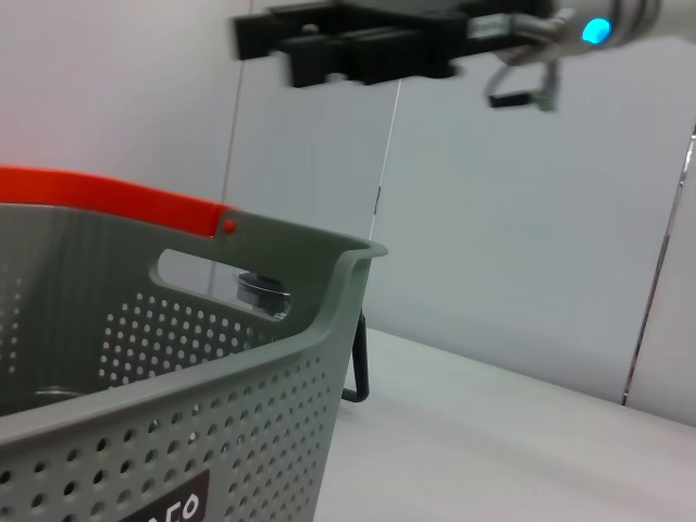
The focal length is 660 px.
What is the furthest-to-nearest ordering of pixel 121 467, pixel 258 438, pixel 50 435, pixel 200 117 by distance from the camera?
pixel 200 117, pixel 258 438, pixel 121 467, pixel 50 435

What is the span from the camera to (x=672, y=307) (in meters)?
0.805

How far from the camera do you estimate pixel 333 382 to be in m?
0.340

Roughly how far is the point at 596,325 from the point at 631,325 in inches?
1.58

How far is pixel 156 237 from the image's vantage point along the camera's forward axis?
452 mm

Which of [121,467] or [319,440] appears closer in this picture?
[121,467]

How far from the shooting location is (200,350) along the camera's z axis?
0.441 metres

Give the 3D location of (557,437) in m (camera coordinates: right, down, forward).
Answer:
(0.218, 0.174, 0.670)

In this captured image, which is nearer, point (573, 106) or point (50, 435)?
point (50, 435)

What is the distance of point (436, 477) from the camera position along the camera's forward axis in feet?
1.738

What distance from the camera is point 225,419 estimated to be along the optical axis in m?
0.250

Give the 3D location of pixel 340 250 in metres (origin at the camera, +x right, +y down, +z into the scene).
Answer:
(0.000, -0.008, 0.383)

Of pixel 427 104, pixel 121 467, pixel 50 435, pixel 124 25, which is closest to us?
pixel 50 435

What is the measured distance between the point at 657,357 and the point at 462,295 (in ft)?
0.828

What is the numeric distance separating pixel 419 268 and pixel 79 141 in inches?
22.34

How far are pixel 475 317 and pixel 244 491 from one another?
0.684m

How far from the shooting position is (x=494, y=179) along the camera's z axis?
2.949 ft

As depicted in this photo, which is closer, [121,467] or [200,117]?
[121,467]

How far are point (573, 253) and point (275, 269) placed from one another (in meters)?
0.560

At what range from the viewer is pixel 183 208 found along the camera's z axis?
44.4 centimetres

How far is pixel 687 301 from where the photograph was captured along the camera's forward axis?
797 millimetres

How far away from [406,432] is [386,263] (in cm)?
40.2

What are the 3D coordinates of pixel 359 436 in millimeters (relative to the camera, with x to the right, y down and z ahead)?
(17, 151, 583)
